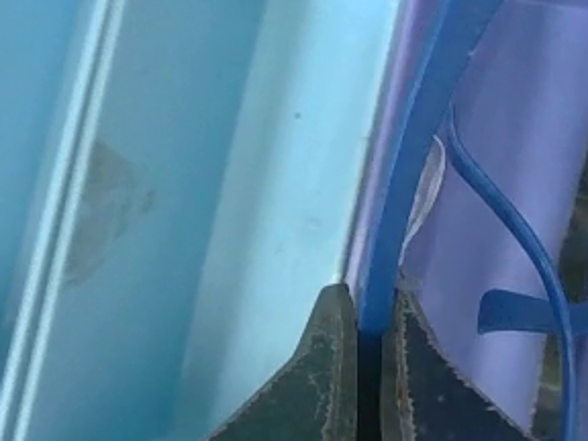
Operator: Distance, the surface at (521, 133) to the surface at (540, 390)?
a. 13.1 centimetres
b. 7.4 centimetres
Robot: b
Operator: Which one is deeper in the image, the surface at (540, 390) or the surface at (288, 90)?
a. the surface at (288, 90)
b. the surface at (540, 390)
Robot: a
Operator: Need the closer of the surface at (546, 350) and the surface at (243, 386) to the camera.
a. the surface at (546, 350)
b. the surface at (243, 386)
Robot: a
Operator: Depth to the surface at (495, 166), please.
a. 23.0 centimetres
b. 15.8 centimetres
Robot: a
